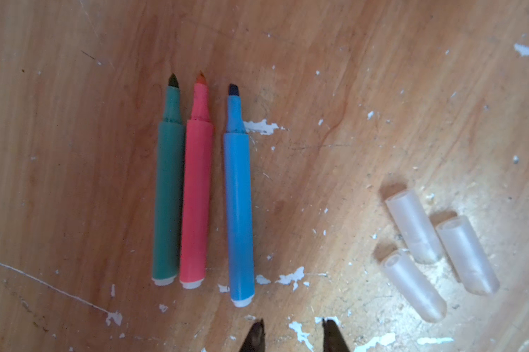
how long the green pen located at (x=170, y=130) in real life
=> 0.123 m.
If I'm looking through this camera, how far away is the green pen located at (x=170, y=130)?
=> 0.142 m.
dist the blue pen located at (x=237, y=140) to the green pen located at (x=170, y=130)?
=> 0.042 m.
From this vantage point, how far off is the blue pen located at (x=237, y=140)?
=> 0.135 m.
